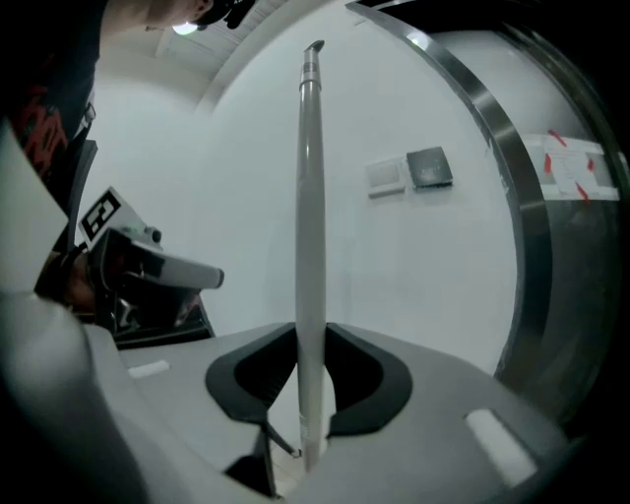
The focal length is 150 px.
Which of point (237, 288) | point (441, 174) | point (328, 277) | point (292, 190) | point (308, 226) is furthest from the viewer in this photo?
point (237, 288)

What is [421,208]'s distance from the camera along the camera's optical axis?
0.852ft

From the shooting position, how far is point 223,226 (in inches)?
30.26

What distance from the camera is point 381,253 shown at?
12.20 inches

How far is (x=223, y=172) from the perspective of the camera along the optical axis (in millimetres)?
836

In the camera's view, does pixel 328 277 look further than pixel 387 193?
Yes

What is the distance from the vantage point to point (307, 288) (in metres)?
0.094

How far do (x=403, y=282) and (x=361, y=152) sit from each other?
0.333 meters

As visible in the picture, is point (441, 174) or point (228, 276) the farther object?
point (228, 276)

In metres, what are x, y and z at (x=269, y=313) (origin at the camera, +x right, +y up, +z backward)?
(-0.178, -0.238, -0.530)

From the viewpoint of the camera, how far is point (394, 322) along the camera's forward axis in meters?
0.285

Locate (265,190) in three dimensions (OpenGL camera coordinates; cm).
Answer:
(-20.3, 24.5, -55.7)

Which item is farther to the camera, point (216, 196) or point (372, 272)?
point (216, 196)

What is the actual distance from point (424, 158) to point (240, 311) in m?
0.882

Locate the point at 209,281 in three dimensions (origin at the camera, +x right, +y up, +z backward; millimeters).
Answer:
(-114, -32, -138)

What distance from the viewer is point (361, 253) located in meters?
0.337

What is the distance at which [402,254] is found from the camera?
28.4cm

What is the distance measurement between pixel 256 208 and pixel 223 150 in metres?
0.804

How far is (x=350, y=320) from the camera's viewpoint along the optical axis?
347mm

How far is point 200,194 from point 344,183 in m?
1.370

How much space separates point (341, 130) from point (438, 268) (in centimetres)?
44.7

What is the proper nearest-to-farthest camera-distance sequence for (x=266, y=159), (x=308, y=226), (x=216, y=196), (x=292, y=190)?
(x=308, y=226) < (x=292, y=190) < (x=266, y=159) < (x=216, y=196)

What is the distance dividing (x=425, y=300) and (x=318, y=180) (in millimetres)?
305
